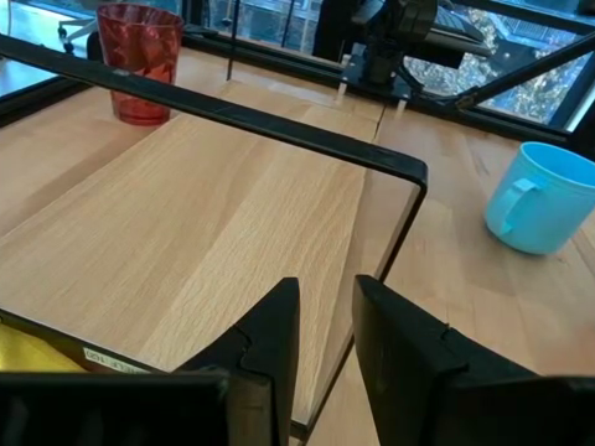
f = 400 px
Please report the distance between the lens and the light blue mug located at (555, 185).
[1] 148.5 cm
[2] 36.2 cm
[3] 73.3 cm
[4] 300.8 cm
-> 2
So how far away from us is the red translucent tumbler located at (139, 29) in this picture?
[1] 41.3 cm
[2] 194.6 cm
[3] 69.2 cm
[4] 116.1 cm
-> 1
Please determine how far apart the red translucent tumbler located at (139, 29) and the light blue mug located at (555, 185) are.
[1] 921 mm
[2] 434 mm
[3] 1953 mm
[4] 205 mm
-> 2
